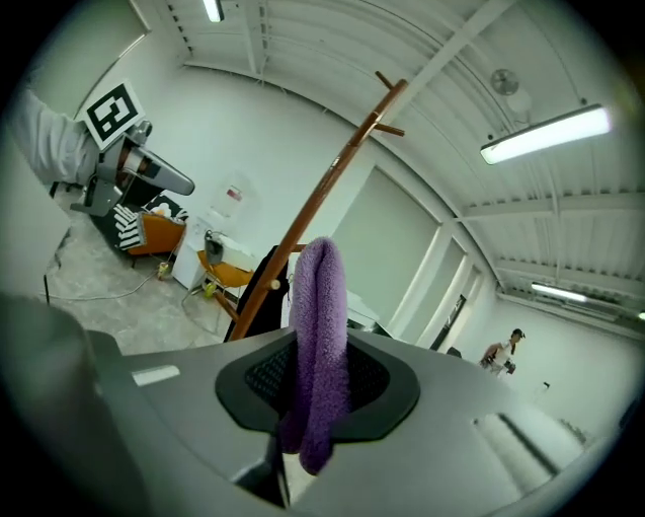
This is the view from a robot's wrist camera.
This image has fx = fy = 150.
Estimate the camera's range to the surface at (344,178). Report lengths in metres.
1.68m
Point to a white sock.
not in view
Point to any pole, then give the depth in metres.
(317,196), 0.31m
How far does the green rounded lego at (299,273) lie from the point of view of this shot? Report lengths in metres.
green rounded lego not visible
